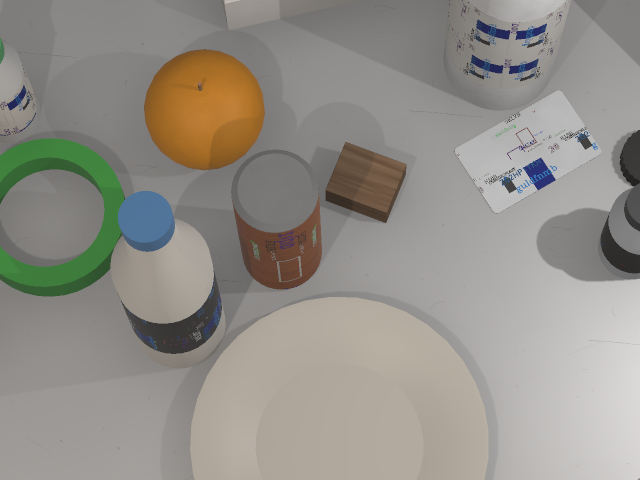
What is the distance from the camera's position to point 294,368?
1.281 metres

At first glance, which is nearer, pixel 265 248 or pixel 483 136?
pixel 265 248

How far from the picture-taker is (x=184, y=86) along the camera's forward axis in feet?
4.165

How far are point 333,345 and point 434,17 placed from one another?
0.246 metres

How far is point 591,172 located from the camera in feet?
4.345

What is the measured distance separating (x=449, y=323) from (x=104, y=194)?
24.3 centimetres

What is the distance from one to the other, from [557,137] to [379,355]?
7.72 inches

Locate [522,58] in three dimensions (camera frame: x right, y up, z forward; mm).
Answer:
(129, 116, 1252)

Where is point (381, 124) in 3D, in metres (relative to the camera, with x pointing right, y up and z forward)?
(0.042, 0.079, 1.337)

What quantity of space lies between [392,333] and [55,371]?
22.3 centimetres

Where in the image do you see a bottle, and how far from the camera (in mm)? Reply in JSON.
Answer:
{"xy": [166, 283], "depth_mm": 1134}

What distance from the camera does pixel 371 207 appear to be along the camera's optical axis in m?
1.296

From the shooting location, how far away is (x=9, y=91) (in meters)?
1.261

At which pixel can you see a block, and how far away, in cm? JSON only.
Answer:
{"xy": [365, 182], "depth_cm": 130.0}

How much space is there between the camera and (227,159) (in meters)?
1.289

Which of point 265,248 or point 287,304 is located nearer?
point 265,248

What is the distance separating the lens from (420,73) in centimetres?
134.8

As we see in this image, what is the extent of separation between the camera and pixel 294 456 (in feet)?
4.154
